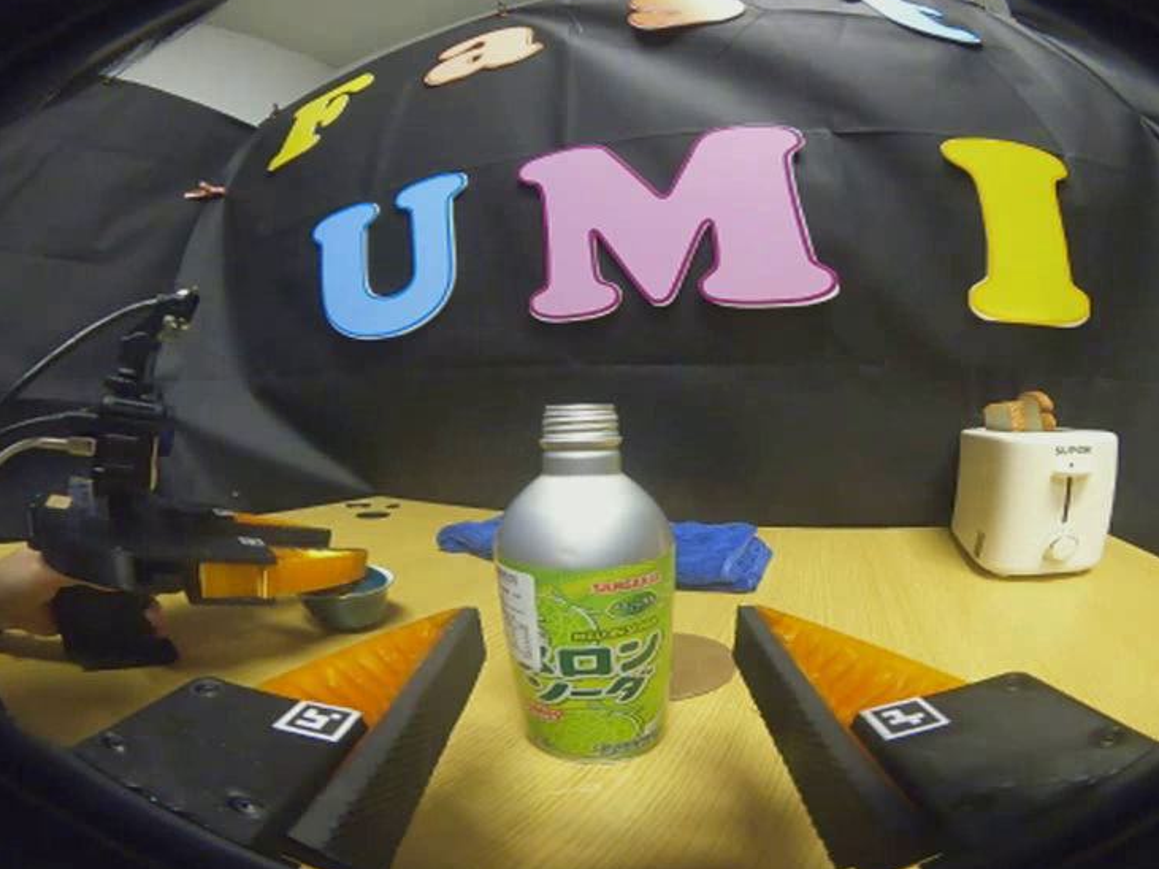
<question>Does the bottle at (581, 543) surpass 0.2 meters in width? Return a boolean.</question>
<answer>false</answer>
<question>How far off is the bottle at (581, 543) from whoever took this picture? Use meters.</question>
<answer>Its depth is about 0.165 meters.</answer>
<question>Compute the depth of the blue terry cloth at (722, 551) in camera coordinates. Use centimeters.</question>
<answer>Roughly 44.4 centimeters from the viewpoint.</answer>
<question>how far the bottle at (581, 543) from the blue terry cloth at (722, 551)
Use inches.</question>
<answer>They're about 12.2 inches apart.</answer>
